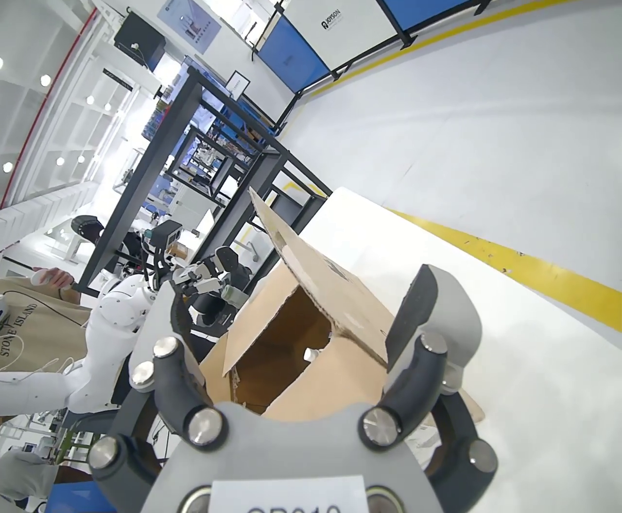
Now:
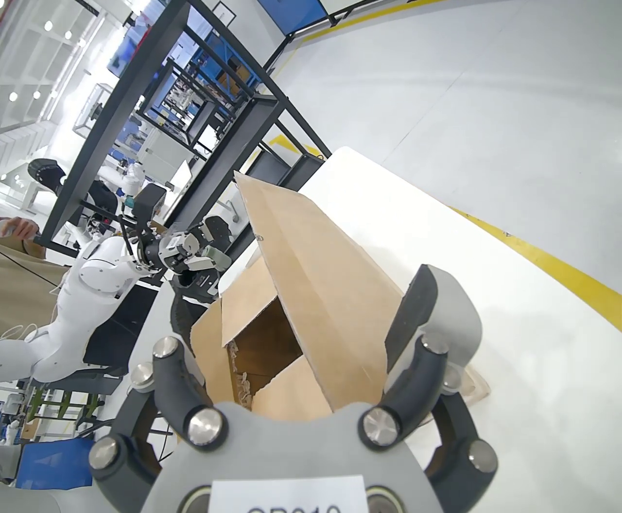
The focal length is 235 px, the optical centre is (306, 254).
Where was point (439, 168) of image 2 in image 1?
[444, 196]
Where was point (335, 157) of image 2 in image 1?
[334, 196]
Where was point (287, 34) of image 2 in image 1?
[296, 92]
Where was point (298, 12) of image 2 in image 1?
[304, 72]
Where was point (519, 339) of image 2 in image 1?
[508, 359]
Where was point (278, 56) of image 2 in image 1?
[289, 111]
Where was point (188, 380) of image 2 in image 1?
on the gripper
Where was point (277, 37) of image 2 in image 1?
[287, 95]
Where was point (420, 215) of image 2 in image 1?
[409, 243]
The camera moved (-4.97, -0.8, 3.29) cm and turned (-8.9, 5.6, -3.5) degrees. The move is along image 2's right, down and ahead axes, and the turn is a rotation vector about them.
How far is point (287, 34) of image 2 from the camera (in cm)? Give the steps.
Same point in image 1: (296, 92)
Lens distortion: too large to triangulate
Depth ≈ 343.4 cm
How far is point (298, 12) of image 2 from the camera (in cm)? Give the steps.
Same point in image 1: (304, 72)
Lens distortion: too large to triangulate
Depth ≈ 292.3 cm
